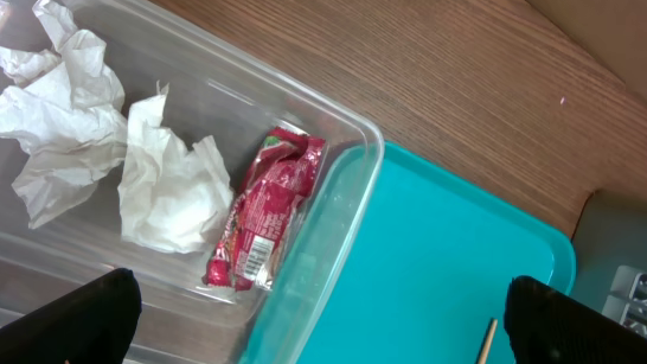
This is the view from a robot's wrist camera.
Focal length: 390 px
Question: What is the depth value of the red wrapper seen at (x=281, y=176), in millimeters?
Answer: Approximately 303 millimeters.

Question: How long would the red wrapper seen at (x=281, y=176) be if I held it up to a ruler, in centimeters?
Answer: Roughly 12.6 centimeters.

